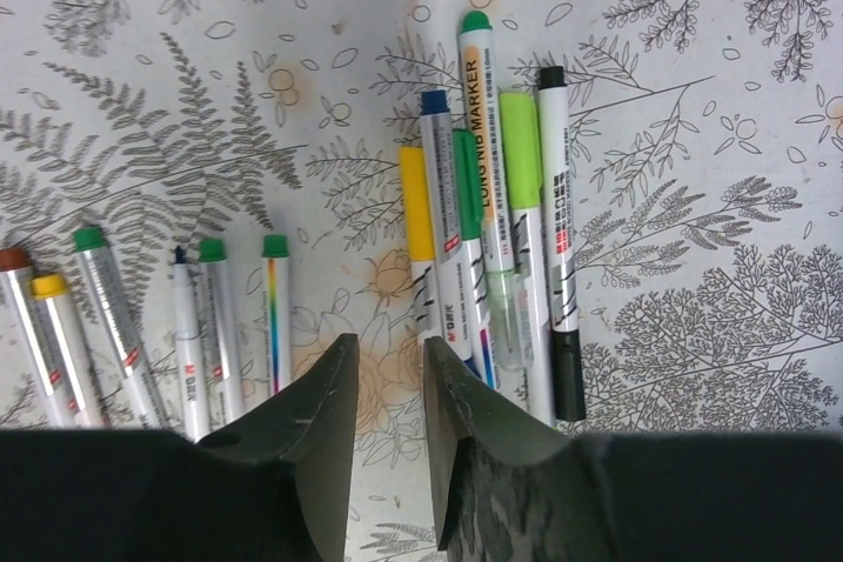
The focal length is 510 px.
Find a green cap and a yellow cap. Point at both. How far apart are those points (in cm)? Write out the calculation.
Green cap: pixel (519, 112), depth ≈ 18.1 cm
Yellow cap: pixel (412, 155), depth ≈ 18.3 cm
Offset in the image plane ≈ 4.1 cm
Depth offset = 18.3 - 18.1 = 0.2 cm
Distance = √(offset in the image plane² + depth offset²) = √(4.1² + 0.2²) = 4.1 cm
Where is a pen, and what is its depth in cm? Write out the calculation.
Position in the image: (553, 104)
Edges: (549, 67), (569, 420)
Size in pixels = √((569 - 549)² + (420 - 67)²) = 354 px
True size ≈ 13.6 cm
Depth = focal length × true size / size in pixels = 510 × 13.6 / 354 = 19.6 cm
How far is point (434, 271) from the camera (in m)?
0.193
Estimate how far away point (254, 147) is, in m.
0.190
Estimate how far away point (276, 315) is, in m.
0.197
